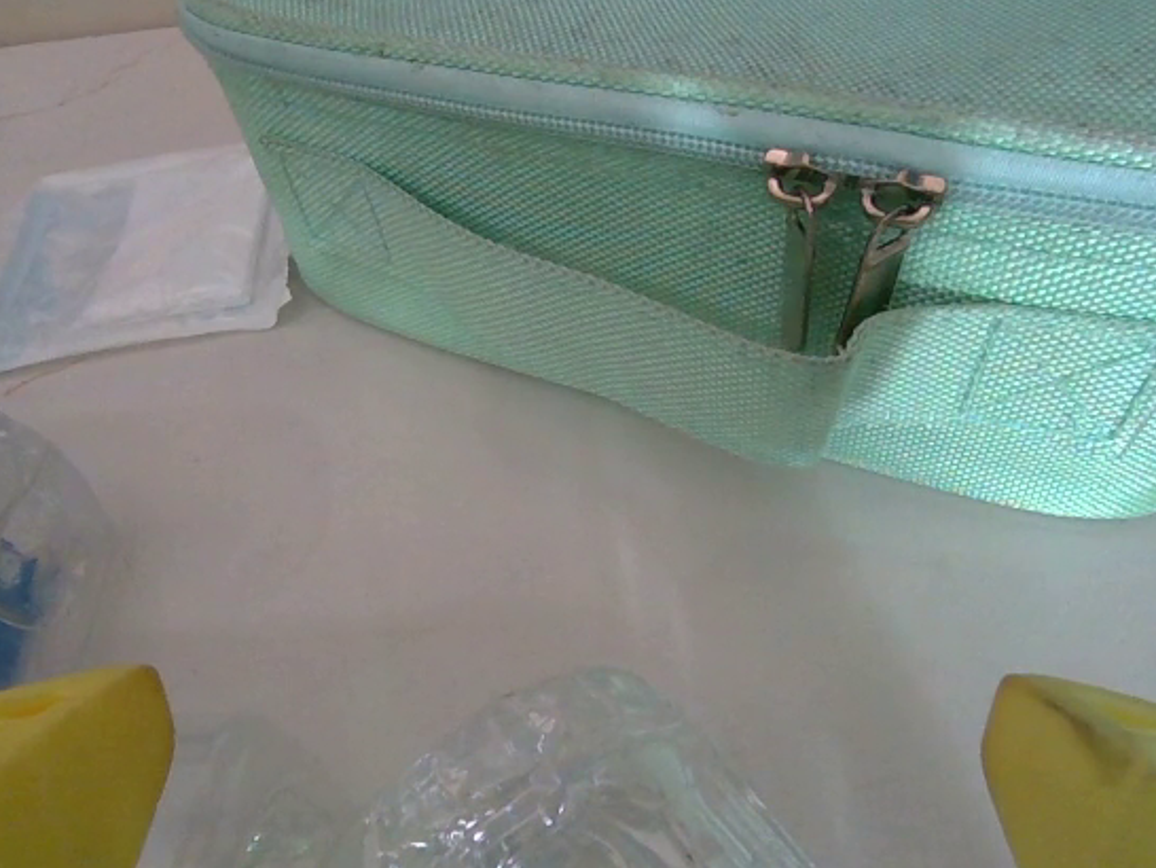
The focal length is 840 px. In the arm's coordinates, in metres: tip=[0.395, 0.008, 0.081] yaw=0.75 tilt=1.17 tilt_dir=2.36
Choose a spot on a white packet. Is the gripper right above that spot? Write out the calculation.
White packet: at (117, 278)
Spot straight below the gripper: (614, 853)
Gap right in the picture ≈ -0.151 m
Gap up in the picture ≈ 0.164 m
Picture right, in the arm's axes = (cos(yaw), sin(yaw)) = (cos(0.75), sin(0.75)) = (0.732, 0.682)
Picture up, in the arm's axes = (-sin(yaw), cos(yaw)) = (-0.682, 0.732)
Move = gap right * picture right + gap up * picture up = -0.151 * (0.732, 0.682) + 0.164 * (-0.682, 0.732) = (-0.222, 0.017) m
Goal = tip + move = (0.395, 0.008) + (-0.222, 0.017) = (0.173, 0.025) m
Distance to move = sqrt((-0.222)^2 + 0.017^2) = 0.223 m
Lined up (within 0.02 m)? 0.223 >= 0.02, so no
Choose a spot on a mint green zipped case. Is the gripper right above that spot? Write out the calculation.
Mint green zipped case: at (784, 161)
Spot straight below the gripper: (614, 853)
Gap right in the picture ≈ 0.035 m
Gap up in the picture ≈ 0.080 m
Picture right, in the arm's axes = (cos(yaw), sin(yaw)) = (cos(0.75), sin(0.75)) = (0.732, 0.682)
Picture up, in the arm's axes = (-sin(yaw), cos(yaw)) = (-0.682, 0.732)
Move = gap right * picture right + gap up * picture up = 0.035 * (0.732, 0.682) + 0.080 * (-0.682, 0.732) = (-0.029, 0.082) m
Goal = tip + move = (0.395, 0.008) + (-0.029, 0.082) = (0.366, 0.090) m
Distance to move = sqrt((-0.029)^2 + 0.082^2) = 0.087 m
Lined up (within 0.02 m)? 0.087 >= 0.02, so no
